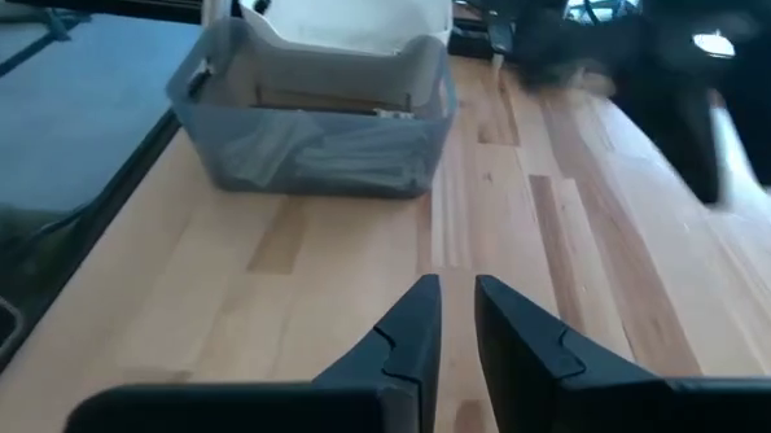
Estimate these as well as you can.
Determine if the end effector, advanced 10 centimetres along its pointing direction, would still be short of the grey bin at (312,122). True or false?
true
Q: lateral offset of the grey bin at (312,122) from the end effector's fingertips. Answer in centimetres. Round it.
left: 9
